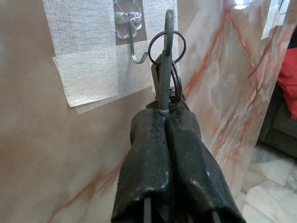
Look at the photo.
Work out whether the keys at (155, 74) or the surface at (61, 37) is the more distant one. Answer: keys at (155, 74)
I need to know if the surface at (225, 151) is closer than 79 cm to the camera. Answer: Yes.
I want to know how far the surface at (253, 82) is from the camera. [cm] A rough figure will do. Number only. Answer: 33
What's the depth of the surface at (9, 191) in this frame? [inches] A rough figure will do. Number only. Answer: 4
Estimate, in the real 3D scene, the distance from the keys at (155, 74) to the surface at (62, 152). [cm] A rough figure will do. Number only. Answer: 7
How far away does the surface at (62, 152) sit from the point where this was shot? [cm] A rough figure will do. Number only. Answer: 11
